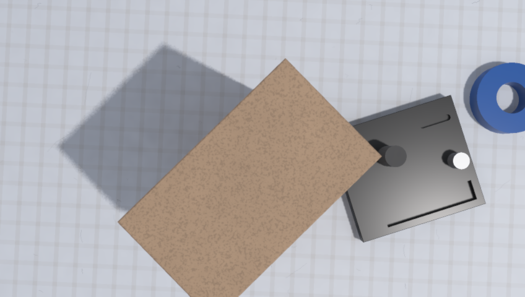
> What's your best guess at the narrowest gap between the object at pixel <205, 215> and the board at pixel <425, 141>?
0.5 cm
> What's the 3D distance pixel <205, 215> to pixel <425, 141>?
30.3 cm
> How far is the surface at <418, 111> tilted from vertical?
90 deg
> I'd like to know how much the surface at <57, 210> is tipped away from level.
0 deg
